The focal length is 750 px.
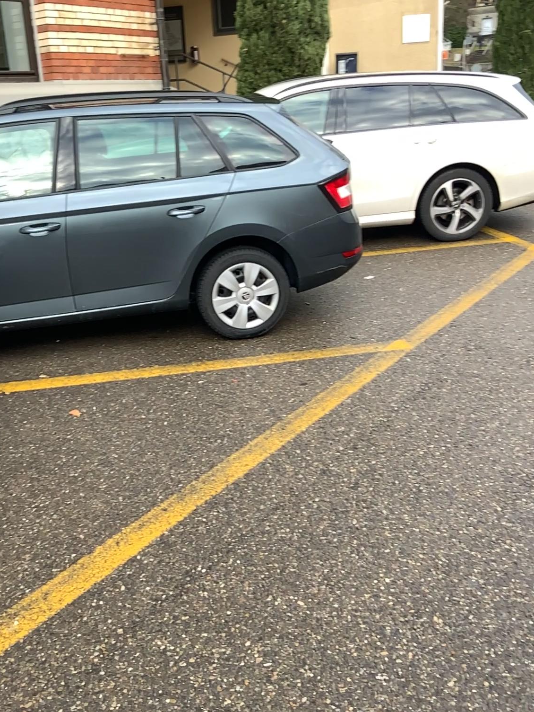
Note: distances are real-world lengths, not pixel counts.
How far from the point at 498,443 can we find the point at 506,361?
0.94m

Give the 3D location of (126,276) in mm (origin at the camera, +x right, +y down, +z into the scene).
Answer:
(-827, -469, 4421)

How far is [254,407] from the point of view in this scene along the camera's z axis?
12.3 feet

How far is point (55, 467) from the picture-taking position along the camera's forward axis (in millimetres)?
3245

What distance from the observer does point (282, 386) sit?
13.1ft

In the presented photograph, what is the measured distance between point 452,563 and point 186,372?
6.73 feet

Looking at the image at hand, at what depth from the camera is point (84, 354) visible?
14.8 feet

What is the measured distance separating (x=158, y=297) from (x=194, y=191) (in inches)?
26.1

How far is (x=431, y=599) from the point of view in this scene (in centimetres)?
238

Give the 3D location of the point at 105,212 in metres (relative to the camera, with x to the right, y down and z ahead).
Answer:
(-0.93, -0.82, 4.30)

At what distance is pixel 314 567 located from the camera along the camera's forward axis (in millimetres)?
2552

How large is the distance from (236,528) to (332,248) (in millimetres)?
2480

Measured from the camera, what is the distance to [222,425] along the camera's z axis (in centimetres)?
359

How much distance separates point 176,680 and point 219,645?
18 centimetres

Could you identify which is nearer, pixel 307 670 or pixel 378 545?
pixel 307 670

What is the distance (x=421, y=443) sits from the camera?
11.0 feet

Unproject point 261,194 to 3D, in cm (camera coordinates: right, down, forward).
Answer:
(-3, -96, 449)

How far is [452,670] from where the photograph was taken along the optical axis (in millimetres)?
2101

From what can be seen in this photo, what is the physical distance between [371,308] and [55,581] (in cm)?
293
